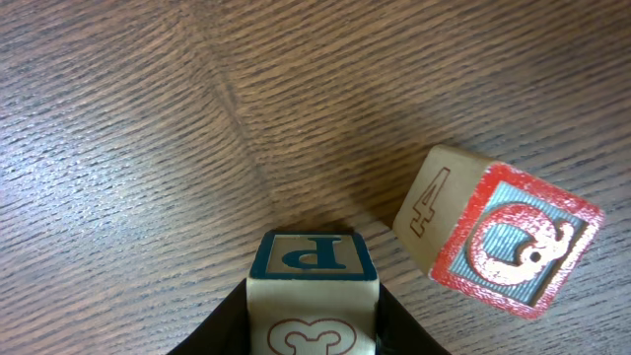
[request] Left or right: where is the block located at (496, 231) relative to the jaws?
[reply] right
